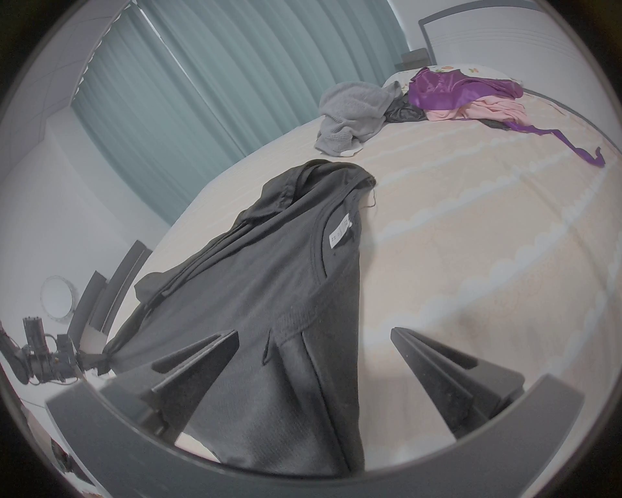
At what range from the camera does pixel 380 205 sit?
0.16m

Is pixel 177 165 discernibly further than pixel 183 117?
Yes

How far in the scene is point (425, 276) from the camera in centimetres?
10.1

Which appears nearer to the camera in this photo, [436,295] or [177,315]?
[436,295]

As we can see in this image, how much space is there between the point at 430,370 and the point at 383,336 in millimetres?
40

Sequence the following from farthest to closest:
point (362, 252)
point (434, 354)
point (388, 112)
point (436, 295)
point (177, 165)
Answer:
point (177, 165) > point (388, 112) > point (362, 252) > point (436, 295) > point (434, 354)

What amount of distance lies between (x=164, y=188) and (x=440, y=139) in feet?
8.00

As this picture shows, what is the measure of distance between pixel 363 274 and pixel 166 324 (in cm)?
29.9

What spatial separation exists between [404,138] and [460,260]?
0.26 m

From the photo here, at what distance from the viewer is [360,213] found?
0.17 meters

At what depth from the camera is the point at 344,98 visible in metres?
0.27

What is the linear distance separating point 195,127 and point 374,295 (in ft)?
6.07

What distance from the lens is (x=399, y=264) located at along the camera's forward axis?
0.12 metres

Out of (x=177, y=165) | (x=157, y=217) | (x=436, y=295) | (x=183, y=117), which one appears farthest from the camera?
(x=157, y=217)

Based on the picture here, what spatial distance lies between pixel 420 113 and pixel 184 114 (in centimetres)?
178.4

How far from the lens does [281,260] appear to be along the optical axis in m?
0.17

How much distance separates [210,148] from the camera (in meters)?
1.28

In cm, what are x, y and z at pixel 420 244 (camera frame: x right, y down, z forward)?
(8.6, -0.4, 11.7)

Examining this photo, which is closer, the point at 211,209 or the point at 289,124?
the point at 211,209

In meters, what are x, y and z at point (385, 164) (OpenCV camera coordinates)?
(0.104, -0.116, 0.206)

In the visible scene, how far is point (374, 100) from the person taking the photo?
11.04 inches

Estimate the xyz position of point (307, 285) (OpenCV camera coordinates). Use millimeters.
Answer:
(-3, 30, 137)

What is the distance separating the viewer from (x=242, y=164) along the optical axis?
888 millimetres
